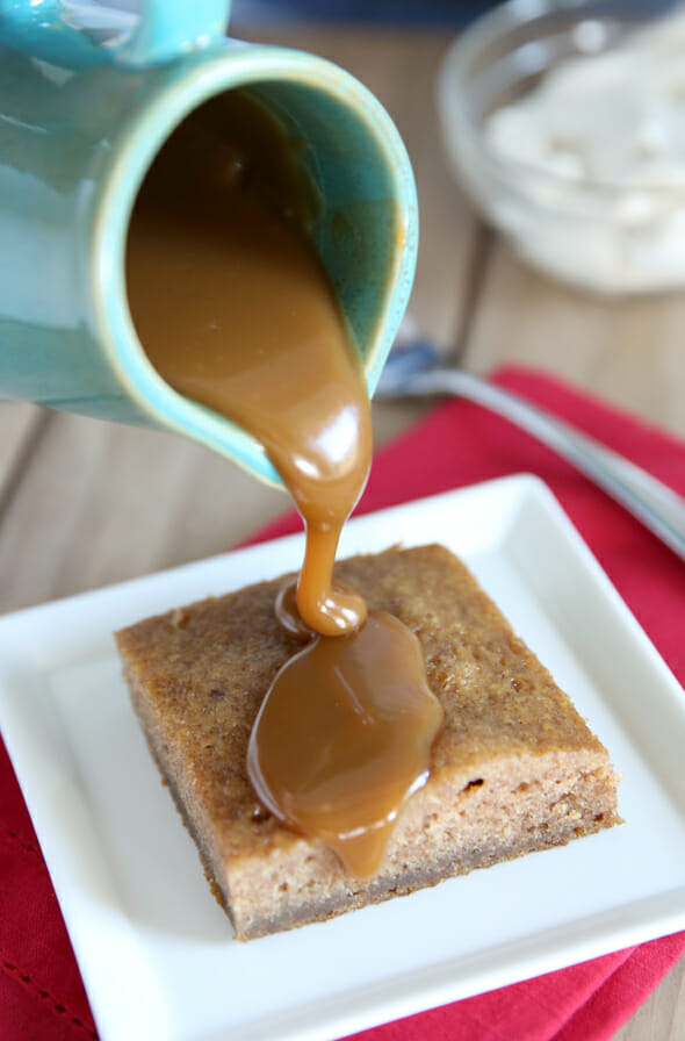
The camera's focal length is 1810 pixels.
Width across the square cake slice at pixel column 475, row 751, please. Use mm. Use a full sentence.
The square cake slice at pixel column 475, row 751 is approximately 59 mm in width.
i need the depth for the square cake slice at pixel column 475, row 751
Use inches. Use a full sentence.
The range from the camera to the square cake slice at pixel column 475, row 751 is 11.6 in.
